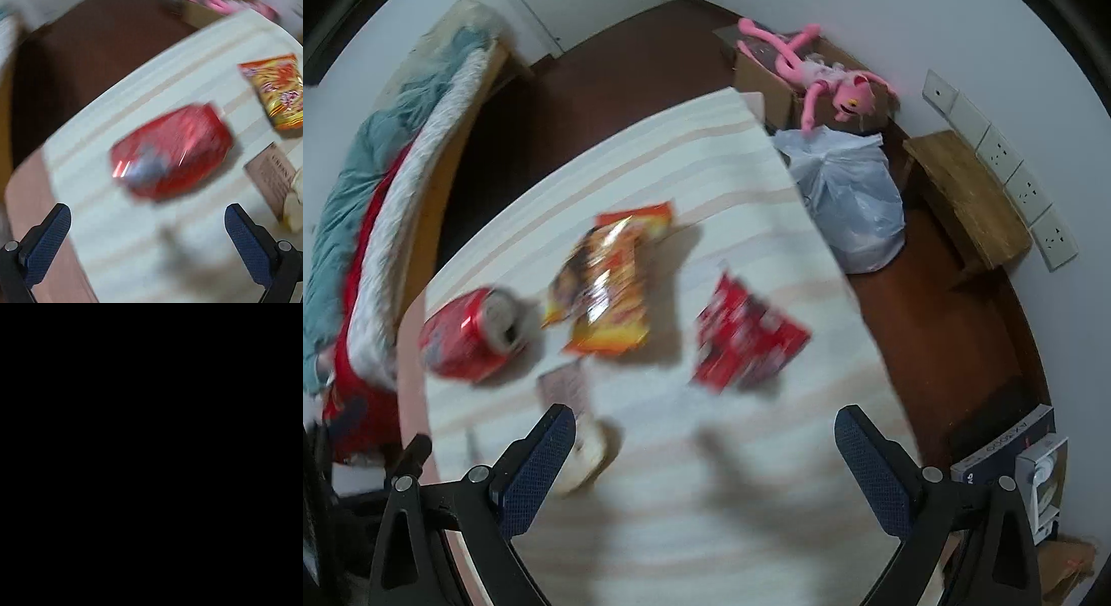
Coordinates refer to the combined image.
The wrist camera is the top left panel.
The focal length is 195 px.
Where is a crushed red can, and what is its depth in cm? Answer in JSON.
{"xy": [172, 153], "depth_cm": 16.9}
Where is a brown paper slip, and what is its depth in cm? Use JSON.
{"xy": [270, 177], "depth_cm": 17.9}
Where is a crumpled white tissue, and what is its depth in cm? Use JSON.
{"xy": [300, 190], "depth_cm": 15.0}
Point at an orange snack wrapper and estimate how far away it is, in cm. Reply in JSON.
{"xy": [283, 89], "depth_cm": 17.3}
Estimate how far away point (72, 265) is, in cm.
21.8
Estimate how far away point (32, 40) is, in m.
1.662
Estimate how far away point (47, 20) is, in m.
1.648
